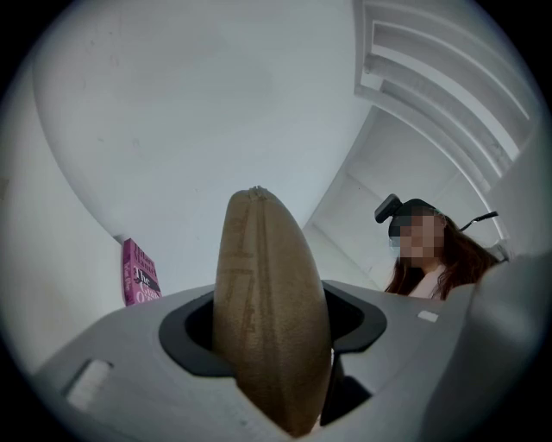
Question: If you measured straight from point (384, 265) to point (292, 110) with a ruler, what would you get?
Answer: Roughly 239.7 centimetres

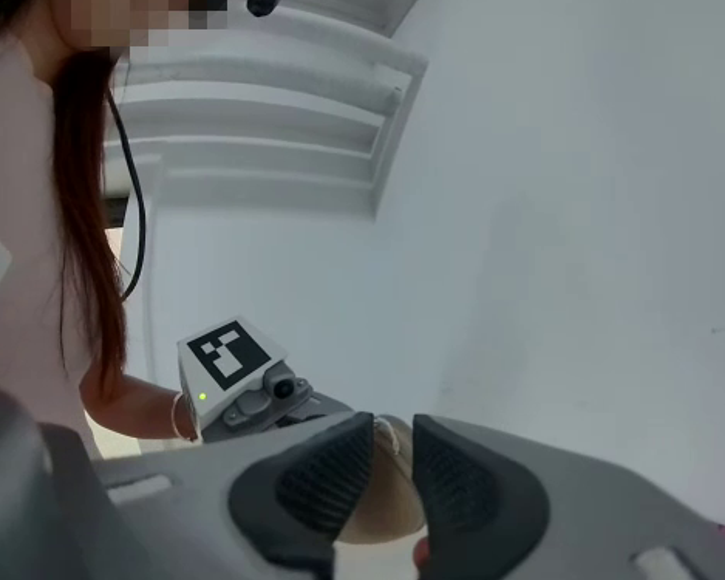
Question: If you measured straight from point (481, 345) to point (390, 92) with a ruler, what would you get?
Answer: Roughly 104.8 centimetres

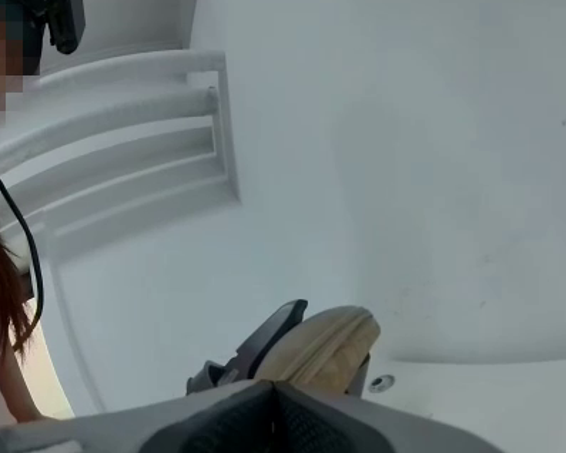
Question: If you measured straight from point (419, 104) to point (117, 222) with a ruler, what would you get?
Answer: Roughly 117.8 centimetres

